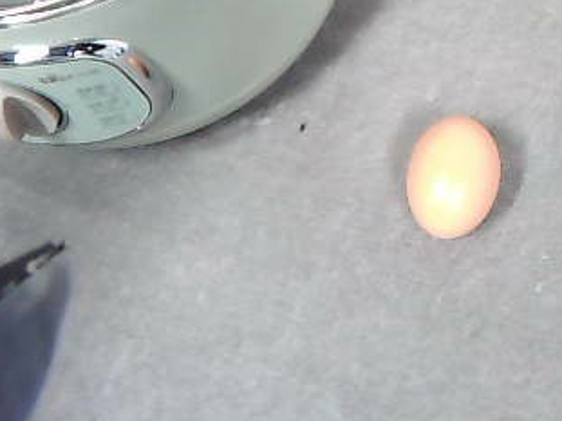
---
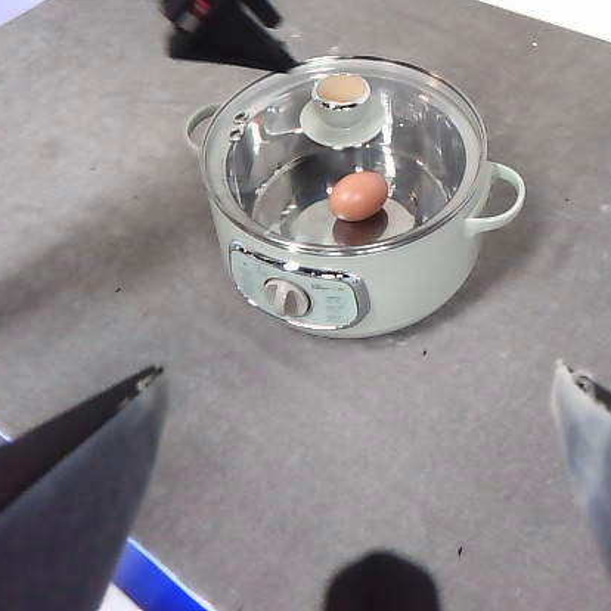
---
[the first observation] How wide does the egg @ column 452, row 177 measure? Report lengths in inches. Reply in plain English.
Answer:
The breadth of the egg @ column 452, row 177 is about 1.7 in.
